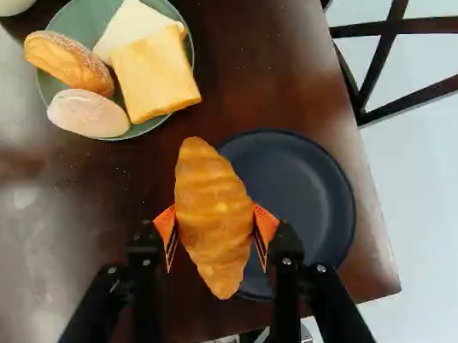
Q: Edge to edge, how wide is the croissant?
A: 6.1 cm.
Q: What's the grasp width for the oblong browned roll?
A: 6.0 cm.
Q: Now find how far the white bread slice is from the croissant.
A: 33.9 cm.
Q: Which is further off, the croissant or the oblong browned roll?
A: The oblong browned roll.
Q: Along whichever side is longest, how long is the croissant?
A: 12.6 cm.
